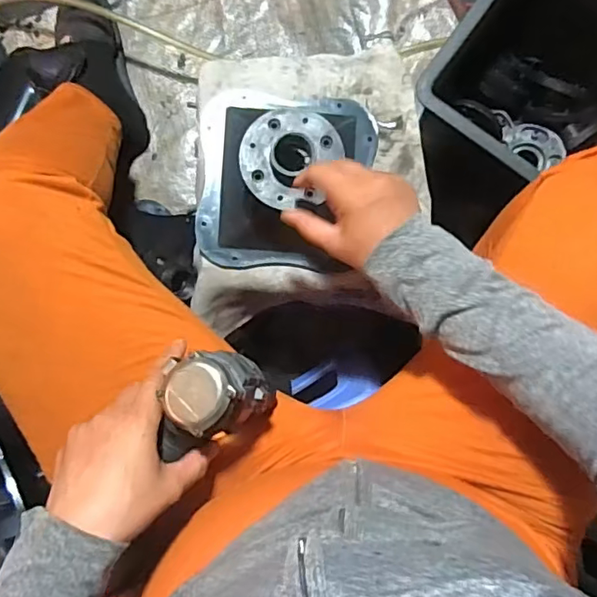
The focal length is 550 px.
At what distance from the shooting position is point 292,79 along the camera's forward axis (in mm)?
587

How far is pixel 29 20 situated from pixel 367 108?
583mm

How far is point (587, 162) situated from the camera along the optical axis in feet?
1.482

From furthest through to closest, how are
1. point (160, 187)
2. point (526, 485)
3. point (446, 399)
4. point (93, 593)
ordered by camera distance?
point (160, 187)
point (446, 399)
point (526, 485)
point (93, 593)

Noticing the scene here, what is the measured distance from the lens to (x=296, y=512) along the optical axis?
1.210ft

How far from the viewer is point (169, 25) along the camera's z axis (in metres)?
0.833

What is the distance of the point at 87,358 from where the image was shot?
1.416 ft

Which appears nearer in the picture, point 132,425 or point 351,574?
point 351,574

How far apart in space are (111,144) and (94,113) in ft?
0.151

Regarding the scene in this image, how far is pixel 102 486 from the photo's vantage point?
1.129ft

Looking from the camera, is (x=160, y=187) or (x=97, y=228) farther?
(x=160, y=187)

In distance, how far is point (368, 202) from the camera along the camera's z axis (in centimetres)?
42.0

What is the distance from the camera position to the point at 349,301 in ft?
1.967

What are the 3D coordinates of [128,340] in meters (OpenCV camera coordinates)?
(-0.139, 0.034, 0.449)

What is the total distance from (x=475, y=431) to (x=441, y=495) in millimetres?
81

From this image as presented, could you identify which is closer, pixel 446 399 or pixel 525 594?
pixel 525 594

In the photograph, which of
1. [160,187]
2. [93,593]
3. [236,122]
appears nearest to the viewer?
[93,593]

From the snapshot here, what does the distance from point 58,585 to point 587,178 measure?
0.474 metres

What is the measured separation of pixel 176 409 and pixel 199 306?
225 millimetres

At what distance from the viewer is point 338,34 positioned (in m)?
0.833

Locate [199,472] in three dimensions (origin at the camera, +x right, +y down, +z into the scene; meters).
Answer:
(-0.071, 0.125, 0.395)

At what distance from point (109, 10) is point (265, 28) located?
228 mm

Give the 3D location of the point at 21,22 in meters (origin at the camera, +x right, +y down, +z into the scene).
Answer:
(-0.419, -0.418, 0.833)
